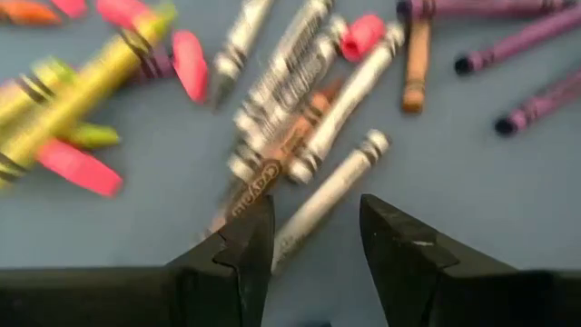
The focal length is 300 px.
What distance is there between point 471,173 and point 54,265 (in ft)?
0.535

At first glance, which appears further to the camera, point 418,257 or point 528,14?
point 528,14

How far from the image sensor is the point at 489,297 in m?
0.047

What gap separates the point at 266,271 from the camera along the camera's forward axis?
0.088m

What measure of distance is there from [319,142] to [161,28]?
7.7cm

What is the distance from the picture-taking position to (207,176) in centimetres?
11.4

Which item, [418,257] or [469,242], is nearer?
[418,257]

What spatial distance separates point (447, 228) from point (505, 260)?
0.082 feet

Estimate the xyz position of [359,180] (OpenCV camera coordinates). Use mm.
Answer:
(28, 7, 117)

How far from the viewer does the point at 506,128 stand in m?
0.121

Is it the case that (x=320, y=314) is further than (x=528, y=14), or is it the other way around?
(x=528, y=14)

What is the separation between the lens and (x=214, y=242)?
6.9 cm

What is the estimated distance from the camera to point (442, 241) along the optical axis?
6.9 cm

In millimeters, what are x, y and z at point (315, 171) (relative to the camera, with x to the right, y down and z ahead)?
(10, 3, 113)

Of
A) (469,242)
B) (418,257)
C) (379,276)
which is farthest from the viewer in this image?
(469,242)

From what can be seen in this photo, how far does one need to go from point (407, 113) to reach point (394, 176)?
28mm

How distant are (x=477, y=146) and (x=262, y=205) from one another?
94 mm

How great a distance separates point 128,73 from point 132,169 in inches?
1.46

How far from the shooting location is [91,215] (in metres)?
0.109

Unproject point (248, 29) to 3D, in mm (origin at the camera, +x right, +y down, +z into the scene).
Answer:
(-17, -55, 122)

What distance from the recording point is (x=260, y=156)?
112 millimetres

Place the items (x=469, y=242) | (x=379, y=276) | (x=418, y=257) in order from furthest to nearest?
(x=469, y=242), (x=379, y=276), (x=418, y=257)

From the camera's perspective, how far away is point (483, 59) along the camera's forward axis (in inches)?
4.89
